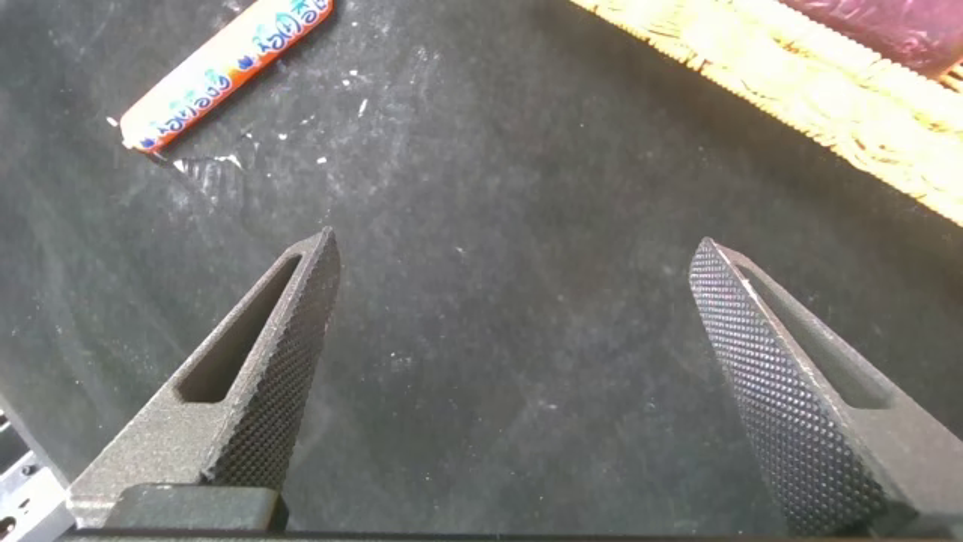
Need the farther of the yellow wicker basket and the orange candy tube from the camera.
orange candy tube
